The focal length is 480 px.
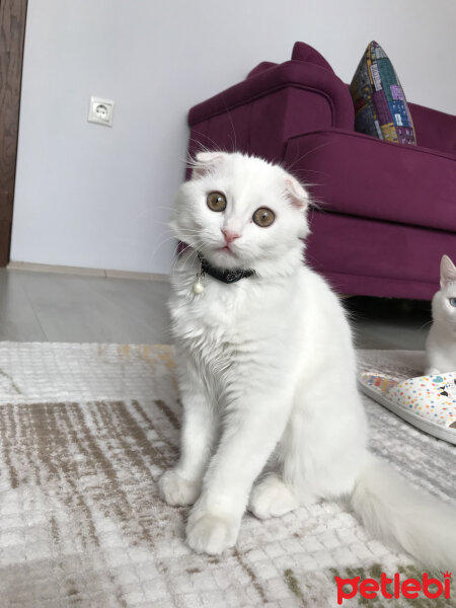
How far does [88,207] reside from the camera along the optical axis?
256 cm

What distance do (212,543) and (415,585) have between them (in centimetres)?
28

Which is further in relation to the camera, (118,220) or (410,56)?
(410,56)

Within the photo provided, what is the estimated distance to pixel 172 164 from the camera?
2.70m

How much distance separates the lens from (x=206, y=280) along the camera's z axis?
0.77m

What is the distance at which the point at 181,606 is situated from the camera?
545 mm

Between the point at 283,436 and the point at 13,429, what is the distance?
503 millimetres

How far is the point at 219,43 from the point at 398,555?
275cm

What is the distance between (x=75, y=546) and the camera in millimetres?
620

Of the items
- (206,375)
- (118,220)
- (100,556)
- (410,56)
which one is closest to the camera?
(100,556)

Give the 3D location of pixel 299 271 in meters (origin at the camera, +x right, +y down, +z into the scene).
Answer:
(0.12, -0.06, 0.82)

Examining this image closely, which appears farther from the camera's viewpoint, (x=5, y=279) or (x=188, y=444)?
(x=5, y=279)

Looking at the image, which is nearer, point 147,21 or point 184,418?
point 184,418

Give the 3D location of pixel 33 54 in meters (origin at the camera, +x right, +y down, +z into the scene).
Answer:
(-0.94, -1.21, 2.32)

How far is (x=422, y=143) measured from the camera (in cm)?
302

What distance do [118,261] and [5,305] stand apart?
100cm

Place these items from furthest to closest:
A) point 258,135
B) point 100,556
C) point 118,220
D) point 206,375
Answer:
point 118,220, point 258,135, point 206,375, point 100,556

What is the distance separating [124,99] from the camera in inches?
99.7

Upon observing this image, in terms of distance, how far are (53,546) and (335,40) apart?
3.30 metres

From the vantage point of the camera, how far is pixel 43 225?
2.48 meters

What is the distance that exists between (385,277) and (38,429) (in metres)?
1.61

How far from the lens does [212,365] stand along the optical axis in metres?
0.76

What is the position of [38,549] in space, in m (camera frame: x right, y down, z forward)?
(-0.24, 0.31, 0.60)
